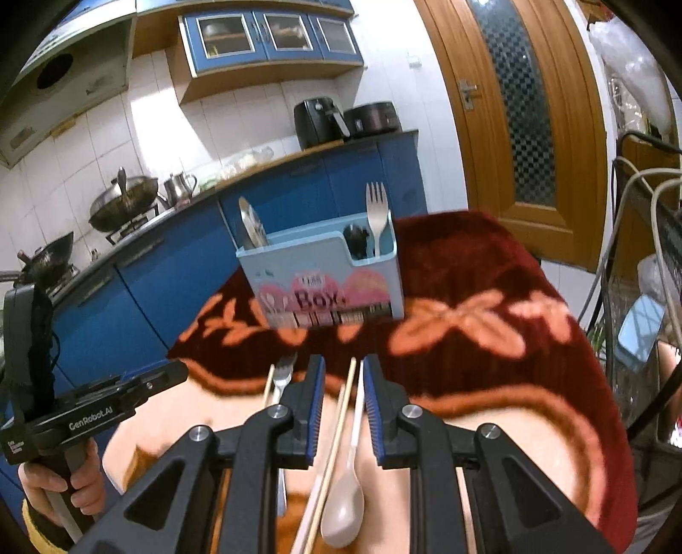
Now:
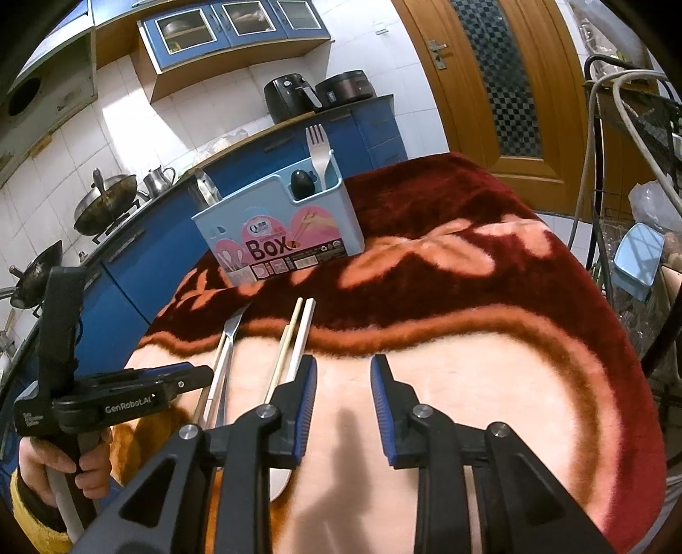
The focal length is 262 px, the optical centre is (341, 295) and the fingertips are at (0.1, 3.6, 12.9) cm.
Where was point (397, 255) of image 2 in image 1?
[442, 327]
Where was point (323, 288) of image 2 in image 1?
[374, 351]
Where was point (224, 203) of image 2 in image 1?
[278, 250]
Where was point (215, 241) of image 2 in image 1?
[259, 283]
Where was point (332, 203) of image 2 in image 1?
[387, 269]
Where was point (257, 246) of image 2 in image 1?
[306, 296]
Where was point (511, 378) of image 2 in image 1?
[531, 445]
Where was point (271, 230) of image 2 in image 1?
[324, 285]
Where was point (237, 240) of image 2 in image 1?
[285, 286]
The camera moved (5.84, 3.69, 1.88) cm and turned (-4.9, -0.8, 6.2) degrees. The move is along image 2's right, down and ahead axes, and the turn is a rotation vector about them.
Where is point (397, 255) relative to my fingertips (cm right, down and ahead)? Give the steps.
Same point in image 1: (442, 327)
Lens distortion: too large to triangulate
Estimated depth ≈ 24.1 cm
Right of the camera ≈ 5.3 cm
Down from the camera ≈ -3.8 cm
From the fingertips = (right, down, depth) - fingertips = (5.3, -3.8, 24.1) - (0.1, 3.6, 12.9) = (5.2, -7.4, 11.2) cm
Between the fingers? no
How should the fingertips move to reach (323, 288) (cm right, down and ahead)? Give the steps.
Same point in image 1: (374, 351)
Lens distortion: small
With the camera's turn undone = (374, 351) rotated by (4.9, 0.8, -6.2) degrees = (382, 324)
Parallax in x = 382 - 323 = 59 px
Pixels from centre = 382 - 341 = 41 px
Depth = (focal length × move right - pixels from centre × move ahead) / parallax = (262 × 5.84 - 41 × 1.88) / 59 = (1530.08 - 77.08) / 59 = 1453 / 59 = 24.6 cm
Right of the camera = (x - centre x) × depth / focal length = (323 - 341) × 24.6 / 262 = -1.7 cm
Down from the camera = (y - centre y) × depth / focal length = (288 - 295) × 24.6 / 262 = -0.7 cm
From the fingertips = (right, down, depth) - fingertips = (-1.7, -0.7, 24.6) - (0.1, 3.6, 12.9) = (-1.8, -4.3, 11.7) cm
Between the fingers? no
